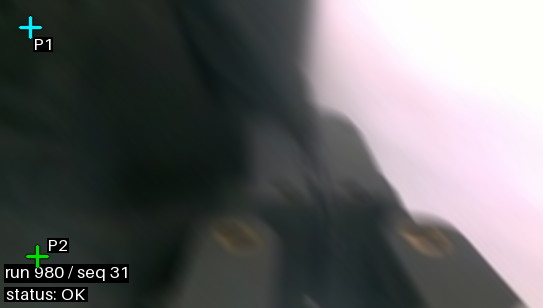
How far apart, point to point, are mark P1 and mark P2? Looks like 75 mm.
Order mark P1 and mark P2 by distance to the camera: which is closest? Mark P2 sits closer.
